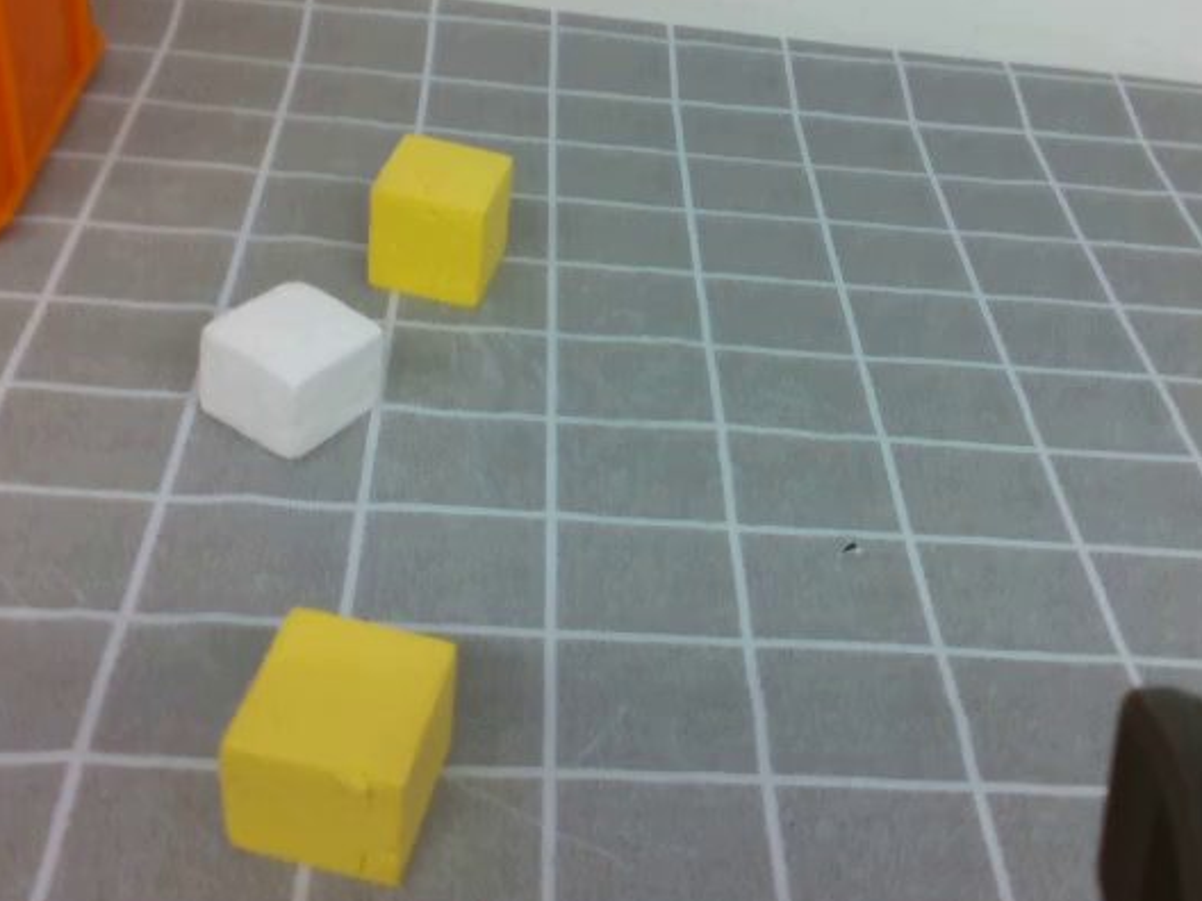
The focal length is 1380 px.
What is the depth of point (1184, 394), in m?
0.448
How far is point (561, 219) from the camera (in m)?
0.471
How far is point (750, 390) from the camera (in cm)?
41.6
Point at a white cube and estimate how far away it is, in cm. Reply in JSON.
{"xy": [287, 360], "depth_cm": 35.3}
